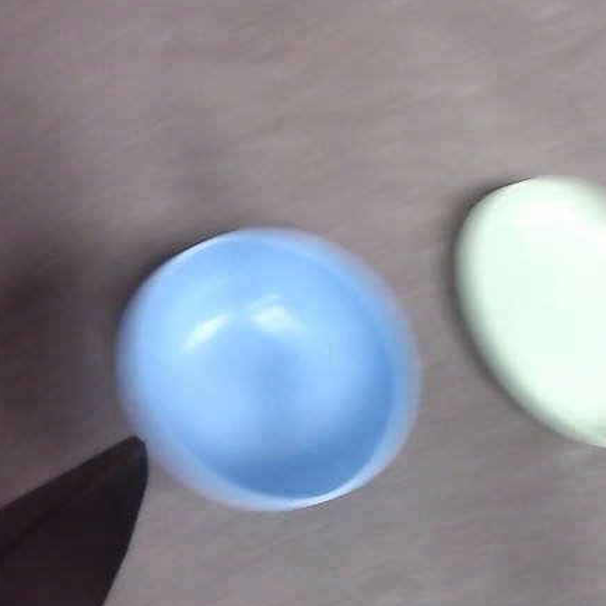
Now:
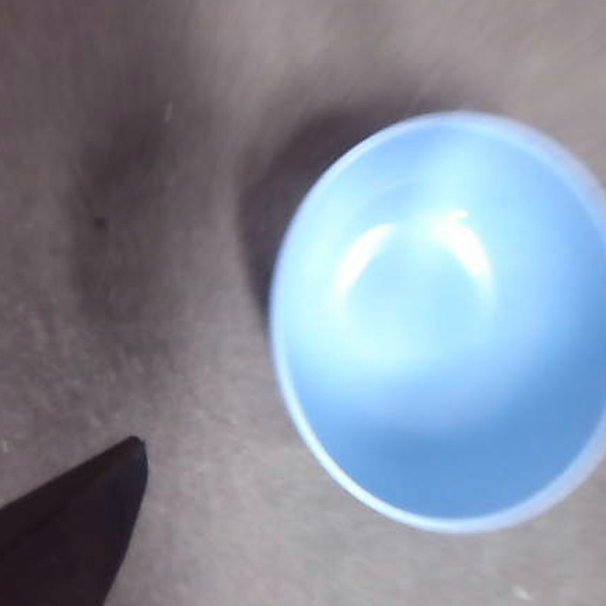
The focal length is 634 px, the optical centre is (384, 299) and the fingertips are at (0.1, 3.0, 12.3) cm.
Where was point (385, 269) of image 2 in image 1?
[223, 347]
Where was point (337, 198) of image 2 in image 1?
[173, 297]
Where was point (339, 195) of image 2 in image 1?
[173, 295]
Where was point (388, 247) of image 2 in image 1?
[223, 331]
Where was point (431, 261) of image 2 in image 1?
[258, 338]
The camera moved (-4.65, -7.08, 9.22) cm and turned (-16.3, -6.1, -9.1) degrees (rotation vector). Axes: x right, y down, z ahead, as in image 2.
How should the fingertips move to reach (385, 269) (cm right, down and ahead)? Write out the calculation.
Same point in image 1: (223, 347)
Lens distortion: small
Without the rotation = (223, 347) rotated by (16.3, 6.1, 9.1) degrees = (299, 145)
Disparity in y = 145 - 269 = -124 px
Pixels from centre = 145 - 299 = -154 px
Depth = (focal length * move down - pixels from centre * move ahead) / disparity = (634 * (-7.08) - (-154) * 9.22) / (-124) = (-4488.72 - (-1419.88)) / (-124) = -3068.84 / (-124) = 24.7 cm
Right of the camera = (x - centre x) * depth / focal length = (385 - 384) * 24.7 / 634 = 0.0 cm
Down from the camera = (y - centre y) * depth / focal length = (269 - 299) * 24.7 / 634 = -1.2 cm
From the fingertips = (right, down, depth) - fingertips = (0.0, -1.2, 24.7) - (0.1, 3.0, 12.3) = (-0.1, -4.2, 12.4) cm
Is that point where the fingertips would close? no
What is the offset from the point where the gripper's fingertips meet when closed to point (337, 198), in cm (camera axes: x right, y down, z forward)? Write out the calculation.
Same point in image 1: (173, 297)
Lens distortion: small
Without the rotation = (173, 297) rotated by (16.3, 6.1, 9.1) degrees = (255, 85)
Disparity in y = 85 - 198 = -113 px
Pixels from centre = 85 - 299 = -214 px
Depth = (focal length * move down - pixels from centre * move ahead) / disparity = (634 * (-7.08) - (-214) * 9.22) / (-113) = (-4488.72 - (-1973.08)) / (-113) = -2515.64 / (-113) = 22.3 cm
Right of the camera = (x - centre x) * depth / focal length = (337 - 384) * 22.3 / 634 = -1.7 cm
Down from the camera = (y - centre y) * depth / focal length = (198 - 299) * 22.3 / 634 = -3.6 cm
From the fingertips = (right, down, depth) - fingertips = (-1.7, -3.6, 22.3) - (0.1, 3.0, 12.3) = (-1.8, -6.6, 10.0) cm
Is that point where the fingertips would close? no
